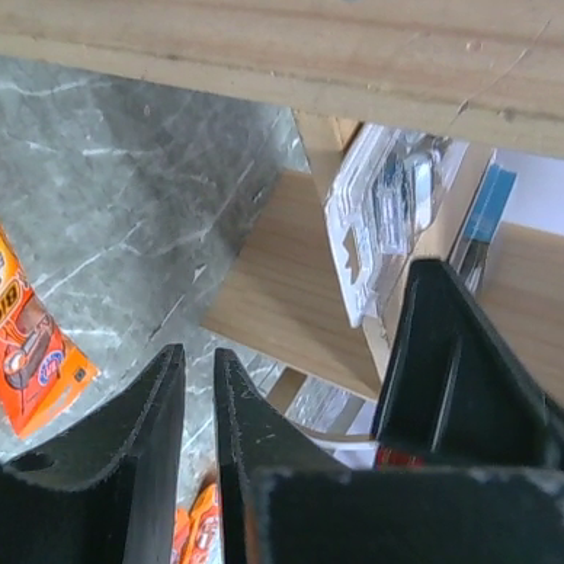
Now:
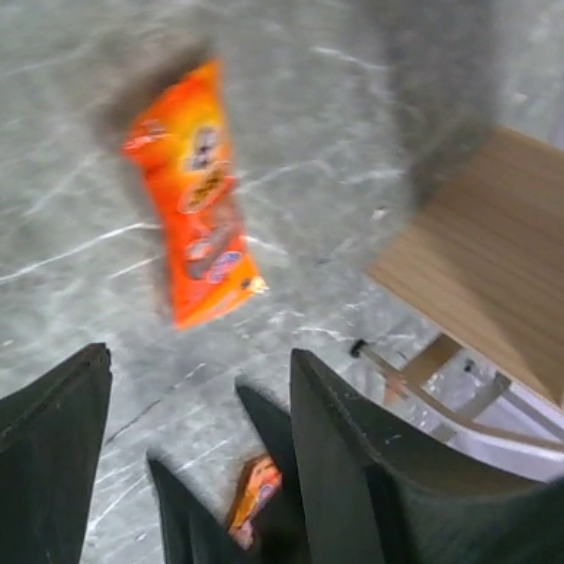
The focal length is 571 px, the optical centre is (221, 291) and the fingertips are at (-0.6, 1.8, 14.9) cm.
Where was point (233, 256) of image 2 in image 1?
[56, 355]
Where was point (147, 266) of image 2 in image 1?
out of view
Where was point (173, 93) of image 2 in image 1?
out of view
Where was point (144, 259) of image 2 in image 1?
out of view
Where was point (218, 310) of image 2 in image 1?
[60, 406]
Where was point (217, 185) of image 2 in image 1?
[15, 300]
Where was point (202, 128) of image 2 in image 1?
out of view
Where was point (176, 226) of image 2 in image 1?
out of view
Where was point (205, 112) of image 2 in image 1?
out of view
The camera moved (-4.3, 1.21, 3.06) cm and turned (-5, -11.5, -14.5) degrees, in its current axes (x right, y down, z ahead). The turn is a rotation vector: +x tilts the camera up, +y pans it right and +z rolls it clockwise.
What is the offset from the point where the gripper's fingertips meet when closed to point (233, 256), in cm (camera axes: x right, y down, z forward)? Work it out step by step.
In image 1: (56, 355)
Lens distortion: small
Without the rotation = (56, 355) rotated by (5, 11.5, 14.5) degrees = (170, 276)
Disparity in x = 170 − 233 = -63 px
Pixels from centre = 170 − 221 = -51 px
Depth = (focal length × move right − pixels from centre × move ahead) / disparity = (571 × (-4.3) − (-51) × 3.06) / (-63) = (-2455.3 − (-156.06)) / (-63) = -2299.24 / (-63) = 36.5 cm
Right of the camera = (x − centre x) × depth / focal length = (233 − 221) × 36.5 / 571 = 0.8 cm
Down from the camera = (y − centre y) × depth / focal length = (256 − 291) × 36.5 / 571 = -2.2 cm
From the fingertips = (right, down, depth) − fingertips = (0.8, -2.2, 36.5) − (-0.6, 1.8, 14.9) = (1.4, -4.0, 21.6) cm
Is that point where the fingertips would close? no
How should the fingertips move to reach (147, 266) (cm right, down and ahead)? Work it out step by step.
In image 1: out of view, so can't triangulate
Estimated depth ≈ 35.8 cm
Right of the camera = (x − centre x) × depth / focal length = (147 − 221) × 35.8 / 571 = -4.6 cm
Down from the camera = (y − centre y) × depth / focal length = (266 − 291) × 35.8 / 571 = -1.6 cm
From the fingertips = (right, down, depth) − fingertips = (-4.6, -1.6, 35.8) − (-0.6, 1.8, 14.9) = (-4.0, -3.4, 20.9) cm
Is that point where the fingertips would close? no
